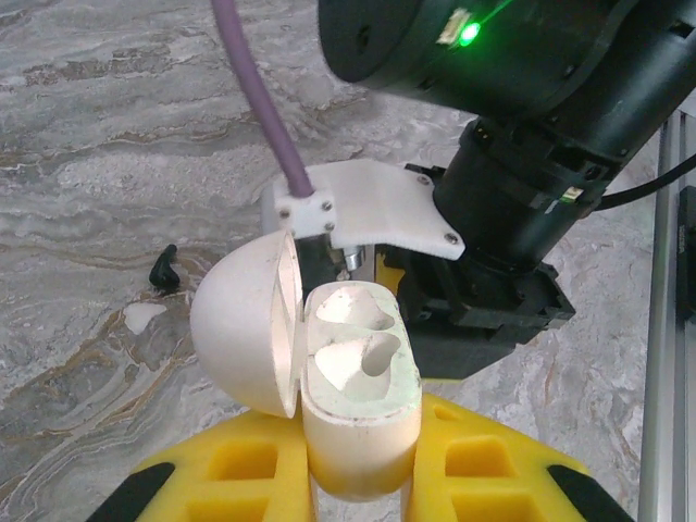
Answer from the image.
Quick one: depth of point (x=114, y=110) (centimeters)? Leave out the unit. 33
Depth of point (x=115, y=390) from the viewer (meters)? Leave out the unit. 0.21
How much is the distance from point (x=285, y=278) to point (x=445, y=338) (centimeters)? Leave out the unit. 12
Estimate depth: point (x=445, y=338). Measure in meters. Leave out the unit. 0.19
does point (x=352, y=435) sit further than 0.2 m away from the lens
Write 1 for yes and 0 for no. 0
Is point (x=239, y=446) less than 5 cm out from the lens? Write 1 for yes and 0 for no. 0
